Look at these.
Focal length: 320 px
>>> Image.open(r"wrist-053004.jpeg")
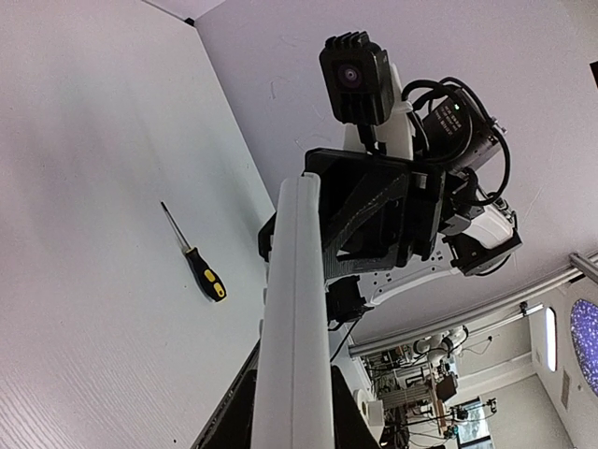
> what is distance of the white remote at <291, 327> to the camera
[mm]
That's 74 mm.
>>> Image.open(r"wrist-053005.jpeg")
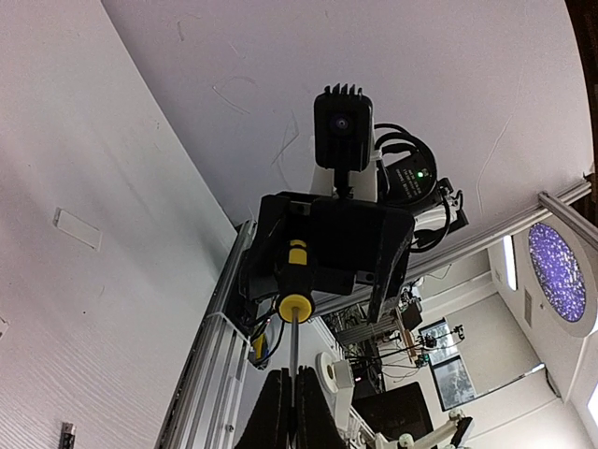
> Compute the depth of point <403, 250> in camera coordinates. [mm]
187 mm.
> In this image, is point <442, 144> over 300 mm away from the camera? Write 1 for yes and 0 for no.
1
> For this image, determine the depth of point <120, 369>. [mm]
Close to 282 mm.
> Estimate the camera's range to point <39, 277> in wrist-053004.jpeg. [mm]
Its depth is about 215 mm.
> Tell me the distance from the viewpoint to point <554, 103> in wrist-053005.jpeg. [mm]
It's 556 mm away.
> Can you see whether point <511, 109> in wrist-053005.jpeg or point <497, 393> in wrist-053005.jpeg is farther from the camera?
I'd go with point <497, 393> in wrist-053005.jpeg.
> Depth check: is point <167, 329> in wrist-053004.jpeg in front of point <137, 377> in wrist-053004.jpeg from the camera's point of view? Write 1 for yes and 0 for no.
0
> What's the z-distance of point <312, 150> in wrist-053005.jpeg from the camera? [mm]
Maybe 667 mm.
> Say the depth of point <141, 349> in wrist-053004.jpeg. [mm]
Its depth is about 290 mm.
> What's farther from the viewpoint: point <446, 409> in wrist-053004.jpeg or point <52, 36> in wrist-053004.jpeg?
Point <446, 409> in wrist-053004.jpeg is the farther one.
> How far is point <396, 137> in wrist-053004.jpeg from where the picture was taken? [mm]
228 mm or so.
